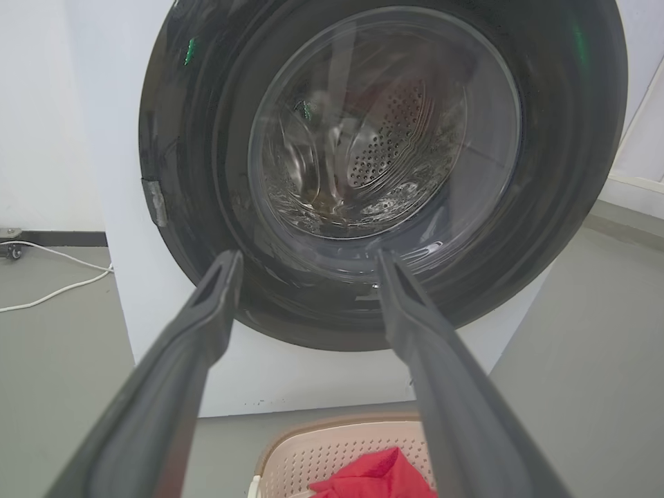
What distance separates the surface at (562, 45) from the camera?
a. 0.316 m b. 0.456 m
a
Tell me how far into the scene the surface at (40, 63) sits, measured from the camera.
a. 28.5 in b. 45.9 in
a
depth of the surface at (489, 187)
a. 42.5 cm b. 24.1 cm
a
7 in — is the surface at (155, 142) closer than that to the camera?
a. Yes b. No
b
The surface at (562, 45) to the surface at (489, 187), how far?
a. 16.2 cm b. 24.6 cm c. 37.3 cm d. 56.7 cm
a
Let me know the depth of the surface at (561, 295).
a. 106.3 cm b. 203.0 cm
a
